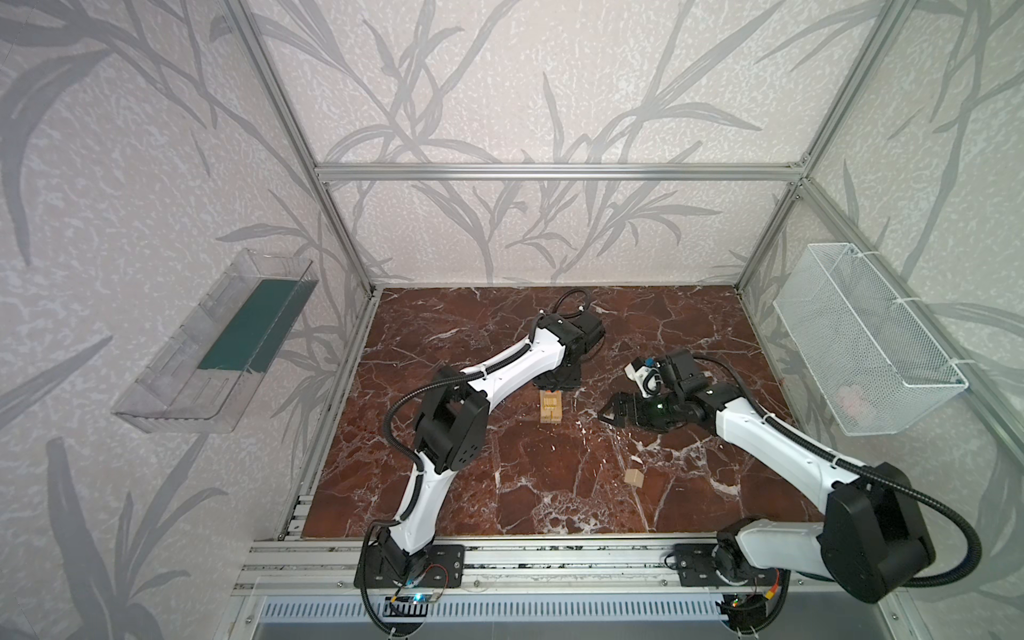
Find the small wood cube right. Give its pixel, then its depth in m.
(634, 476), 0.850 m
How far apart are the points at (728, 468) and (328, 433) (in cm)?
94.0
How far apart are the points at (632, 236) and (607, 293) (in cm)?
19.0
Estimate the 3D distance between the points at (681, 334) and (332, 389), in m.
0.982
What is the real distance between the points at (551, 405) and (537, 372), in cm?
30.5
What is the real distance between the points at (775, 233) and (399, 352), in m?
1.098
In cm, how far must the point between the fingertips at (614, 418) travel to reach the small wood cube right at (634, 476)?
13.4
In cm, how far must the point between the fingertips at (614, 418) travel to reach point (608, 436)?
10.4
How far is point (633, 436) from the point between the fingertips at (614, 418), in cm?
12.1
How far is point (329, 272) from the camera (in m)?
1.074
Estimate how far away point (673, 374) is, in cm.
69.5
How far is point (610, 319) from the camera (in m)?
1.165
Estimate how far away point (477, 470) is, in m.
0.873
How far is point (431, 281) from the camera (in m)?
1.274
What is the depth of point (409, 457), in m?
0.552
